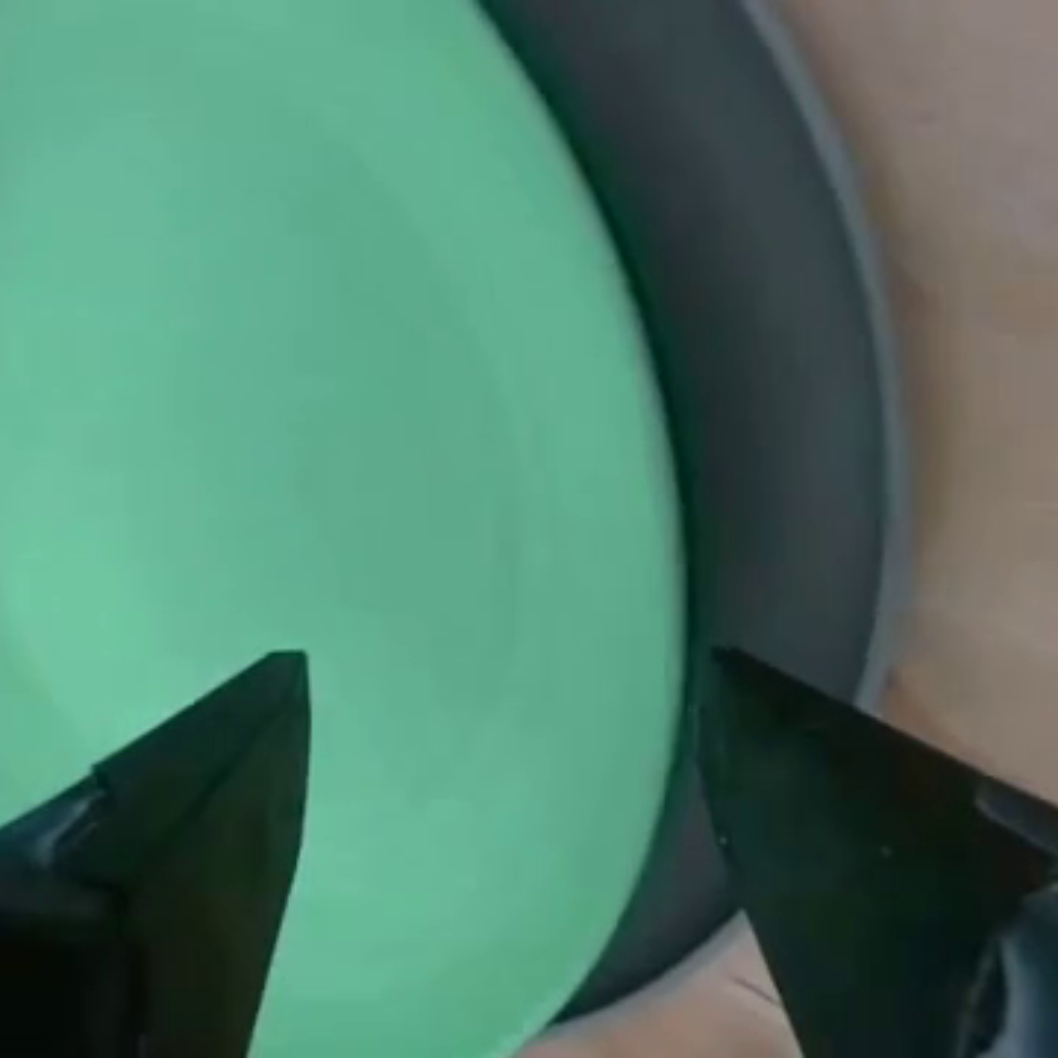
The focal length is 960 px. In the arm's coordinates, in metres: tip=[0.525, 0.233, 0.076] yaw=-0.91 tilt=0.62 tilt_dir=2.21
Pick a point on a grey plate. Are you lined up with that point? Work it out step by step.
Grey plate: at (830, 504)
Spot straight below the gripper: (700, 532)
Offset right in the image ≈ 0.018 m
Offset up in the image ≈ 0.007 m
Image right, in the arm's axes = (cos(yaw), sin(yaw)) = (cos(-0.91), sin(-0.91)) = (0.614, -0.790)
Image up, in the arm's axes = (-sin(yaw), cos(yaw)) = (0.790, 0.614)
Move = offset right × image right + offset up × image up = 0.018 × (0.614, -0.790) + 0.007 × (0.790, 0.614) = (0.017, -0.010) m
Goal = tip + move = (0.525, 0.233) + (0.017, -0.010) = (0.542, 0.223) m
Distance to move = √(0.017² + (-0.010)²) = 0.01972 m
Lined up (within 0.02 m)? 0.01972 < 0.02, so yes
